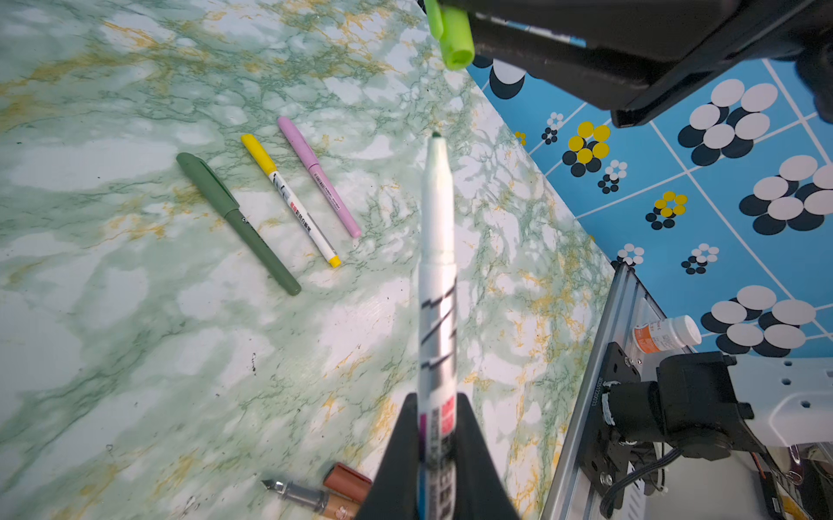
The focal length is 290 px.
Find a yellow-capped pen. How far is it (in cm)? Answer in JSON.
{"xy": [264, 161], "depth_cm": 26.6}
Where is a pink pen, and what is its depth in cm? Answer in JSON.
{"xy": [302, 148], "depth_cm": 29.2}
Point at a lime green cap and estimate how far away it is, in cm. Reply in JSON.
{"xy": [449, 26], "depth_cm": 9.4}
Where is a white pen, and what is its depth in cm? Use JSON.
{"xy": [437, 268], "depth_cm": 7.0}
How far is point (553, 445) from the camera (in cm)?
32.5
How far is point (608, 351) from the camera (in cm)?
44.6
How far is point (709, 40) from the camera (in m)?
0.083
